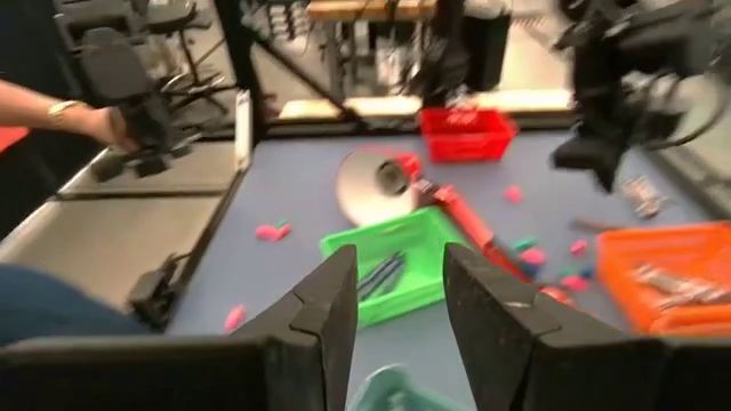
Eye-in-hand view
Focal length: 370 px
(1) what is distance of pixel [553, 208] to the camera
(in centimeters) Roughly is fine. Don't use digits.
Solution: Fifty-six centimetres
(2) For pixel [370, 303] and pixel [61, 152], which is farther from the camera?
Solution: Pixel [61, 152]
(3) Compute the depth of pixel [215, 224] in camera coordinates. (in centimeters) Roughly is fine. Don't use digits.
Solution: Fifty-seven centimetres
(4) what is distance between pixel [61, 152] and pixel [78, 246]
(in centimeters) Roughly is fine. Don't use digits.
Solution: Seventy-five centimetres
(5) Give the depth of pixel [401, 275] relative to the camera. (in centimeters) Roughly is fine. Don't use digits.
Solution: Forty-seven centimetres
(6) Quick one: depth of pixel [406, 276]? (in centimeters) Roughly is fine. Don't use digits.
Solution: Forty-seven centimetres
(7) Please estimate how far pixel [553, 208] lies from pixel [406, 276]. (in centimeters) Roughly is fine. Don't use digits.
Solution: Twenty-seven centimetres
